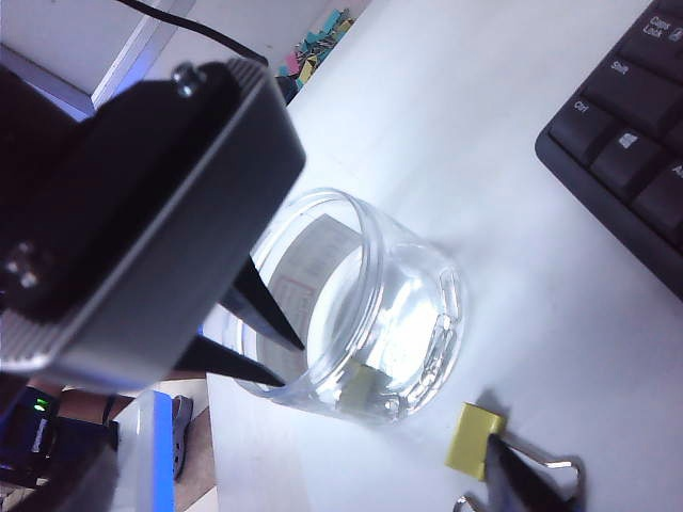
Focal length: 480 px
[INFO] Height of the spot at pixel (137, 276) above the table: 16cm
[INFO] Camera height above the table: 19cm
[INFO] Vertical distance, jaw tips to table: 12cm
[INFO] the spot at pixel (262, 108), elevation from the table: 15cm
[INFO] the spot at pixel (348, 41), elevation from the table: 0cm
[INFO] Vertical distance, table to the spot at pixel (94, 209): 17cm
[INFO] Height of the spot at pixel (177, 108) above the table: 16cm
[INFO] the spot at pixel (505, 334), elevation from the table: 0cm
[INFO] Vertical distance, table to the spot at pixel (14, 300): 17cm
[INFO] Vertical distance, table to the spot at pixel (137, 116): 16cm
